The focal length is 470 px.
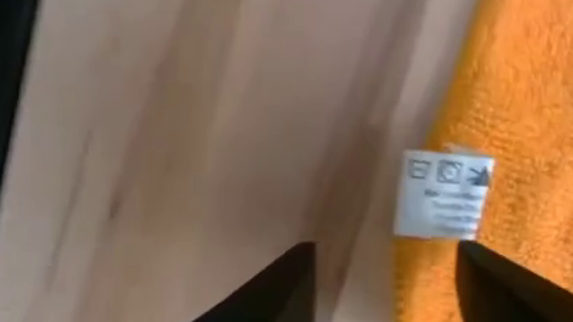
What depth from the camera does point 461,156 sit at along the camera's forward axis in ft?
0.336

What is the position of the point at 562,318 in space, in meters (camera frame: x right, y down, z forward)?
(0.040, 0.023, 0.062)

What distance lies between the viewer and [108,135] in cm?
12.4

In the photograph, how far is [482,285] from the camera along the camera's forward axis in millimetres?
84

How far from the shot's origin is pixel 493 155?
0.350ft

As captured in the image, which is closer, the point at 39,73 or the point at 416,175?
the point at 416,175

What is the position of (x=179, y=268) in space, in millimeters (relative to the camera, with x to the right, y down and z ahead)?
(-27, 28, 123)

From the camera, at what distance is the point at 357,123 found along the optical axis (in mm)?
113

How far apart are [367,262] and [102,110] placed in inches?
3.04

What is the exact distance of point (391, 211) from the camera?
0.113 metres

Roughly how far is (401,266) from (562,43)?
6.6cm

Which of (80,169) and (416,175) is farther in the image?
(80,169)

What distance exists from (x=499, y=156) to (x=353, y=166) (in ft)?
0.117

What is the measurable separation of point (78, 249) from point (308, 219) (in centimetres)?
6.1

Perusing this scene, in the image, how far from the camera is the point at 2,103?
128mm

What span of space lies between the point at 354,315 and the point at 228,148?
0.175ft

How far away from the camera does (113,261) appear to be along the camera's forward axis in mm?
126

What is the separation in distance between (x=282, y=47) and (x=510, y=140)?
60mm

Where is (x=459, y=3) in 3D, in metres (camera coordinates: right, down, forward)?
(0.041, -0.038, 0.108)

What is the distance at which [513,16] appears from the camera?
0.105 metres
